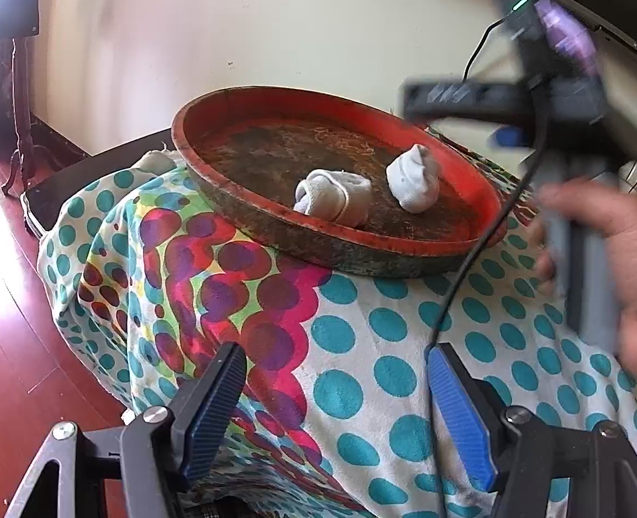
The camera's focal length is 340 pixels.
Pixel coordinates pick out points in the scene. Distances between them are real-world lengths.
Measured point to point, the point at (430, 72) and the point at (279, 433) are 57cm apart.
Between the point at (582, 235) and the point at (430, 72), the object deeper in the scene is the point at (430, 72).
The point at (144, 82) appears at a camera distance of 82cm.
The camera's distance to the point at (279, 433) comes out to 19cm.
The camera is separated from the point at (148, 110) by 86cm.
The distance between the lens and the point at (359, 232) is 19cm.
